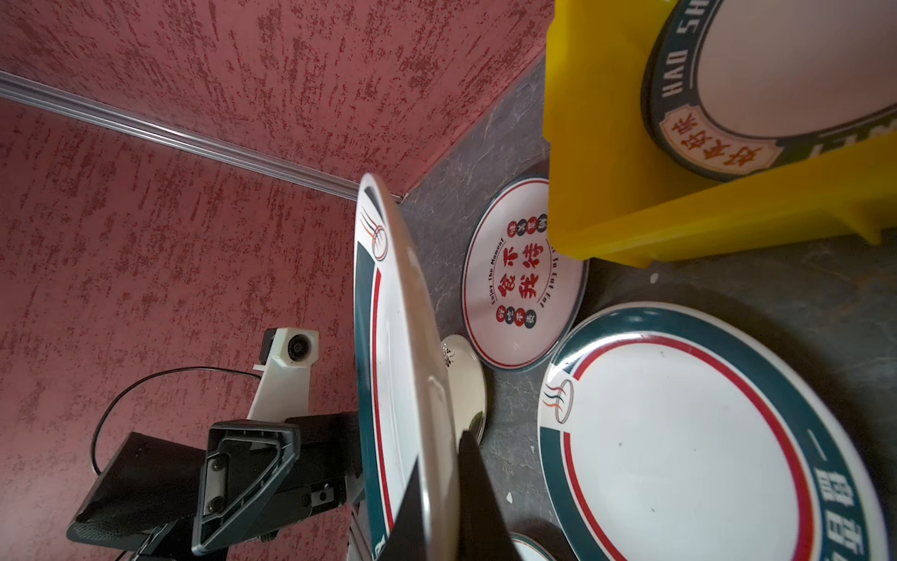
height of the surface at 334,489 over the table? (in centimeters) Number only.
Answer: 17.1
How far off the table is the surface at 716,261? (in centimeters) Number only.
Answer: 0.0
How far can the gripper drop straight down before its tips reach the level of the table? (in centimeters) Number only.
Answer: 18.6
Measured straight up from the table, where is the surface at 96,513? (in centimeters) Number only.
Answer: 32.4
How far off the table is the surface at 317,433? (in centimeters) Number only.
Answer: 19.2
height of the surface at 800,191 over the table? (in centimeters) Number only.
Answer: 9.8
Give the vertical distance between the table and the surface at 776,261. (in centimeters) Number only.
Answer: 0.0
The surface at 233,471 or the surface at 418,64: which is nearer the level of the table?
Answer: surface at 418,64
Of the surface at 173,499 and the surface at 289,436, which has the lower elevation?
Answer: surface at 289,436
